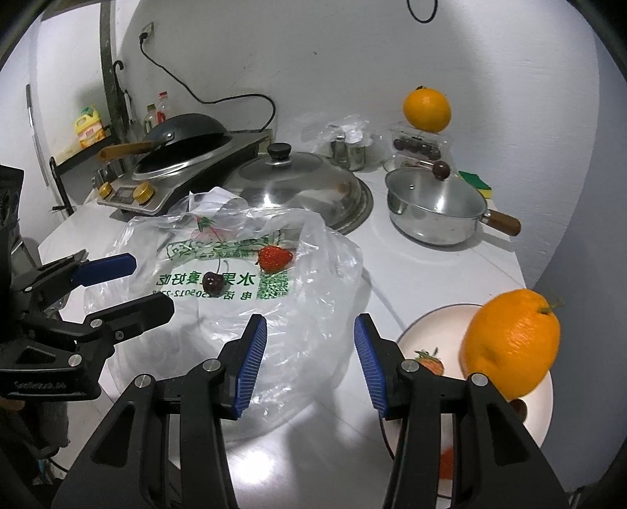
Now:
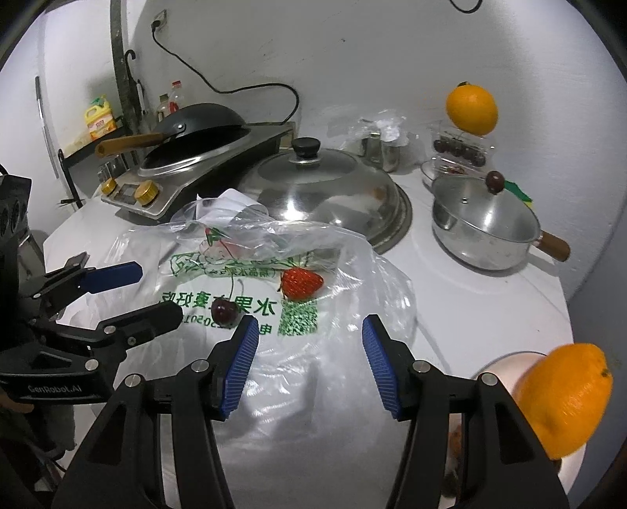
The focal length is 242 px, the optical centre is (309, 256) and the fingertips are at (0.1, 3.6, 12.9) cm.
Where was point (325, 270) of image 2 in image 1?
[294, 246]
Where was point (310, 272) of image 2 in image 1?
[282, 249]
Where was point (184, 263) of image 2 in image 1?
[179, 249]
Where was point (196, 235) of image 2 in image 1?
[188, 226]
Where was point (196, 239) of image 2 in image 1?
[188, 229]
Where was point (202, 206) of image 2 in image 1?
[194, 201]
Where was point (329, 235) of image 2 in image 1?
[295, 215]
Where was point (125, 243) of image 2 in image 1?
[130, 231]
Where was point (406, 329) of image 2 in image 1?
[355, 281]
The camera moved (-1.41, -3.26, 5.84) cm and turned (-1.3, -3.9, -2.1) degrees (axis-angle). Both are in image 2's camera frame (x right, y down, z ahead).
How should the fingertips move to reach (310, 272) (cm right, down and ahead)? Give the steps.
Match in image 1: (282, 249)
Lens distortion: small
With the camera's turn undone = (282, 249) rotated by (1.3, 3.9, 2.1) degrees = (299, 243)
Parallax in y = 243 - 272 = -29 px
Pixels from centre = 243 - 256 = -13 px
Depth = (focal length × move down - pixels from centre × move ahead) / parallax = (242 × (-3.26) - (-13) × 5.84) / (-29) = (-788.92 - (-75.92)) / (-29) = -713 / (-29) = 24.6 cm
Right of the camera = (x - centre x) × depth / focal length = (310 - 309) × 24.6 / 242 = 0.1 cm
Down from the camera = (y - centre y) × depth / focal length = (272 - 256) × 24.6 / 242 = 1.6 cm
Offset = (right, down, depth) - fingertips = (0.1, 1.6, 24.6) - (0.1, 3.6, 12.9) = (0.0, -2.0, 11.7) cm
Between the fingers? no
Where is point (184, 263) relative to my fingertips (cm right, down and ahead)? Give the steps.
Match in image 1: (179, 249)
Lens distortion: too large to triangulate
Depth by eye ≈ 26.9 cm
Right of the camera ≈ -15.4 cm
Down from the camera ≈ 0.9 cm
Offset = (right, down, depth) - fingertips = (-15.4, 0.9, 26.9) - (0.1, 3.6, 12.9) = (-15.5, -2.7, 14.0) cm
Between the fingers? no
